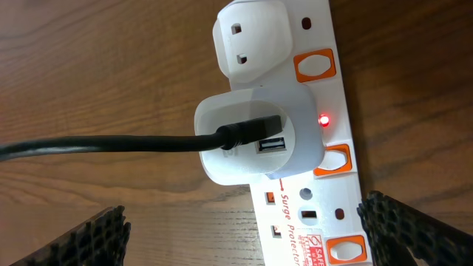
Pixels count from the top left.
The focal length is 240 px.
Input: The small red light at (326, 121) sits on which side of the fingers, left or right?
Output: right
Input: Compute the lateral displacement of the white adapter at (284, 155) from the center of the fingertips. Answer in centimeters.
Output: right: 2.3 centimeters
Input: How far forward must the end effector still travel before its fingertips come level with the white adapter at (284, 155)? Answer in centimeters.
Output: 2.4 centimeters
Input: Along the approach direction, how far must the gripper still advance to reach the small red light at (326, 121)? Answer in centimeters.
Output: 5.2 centimeters
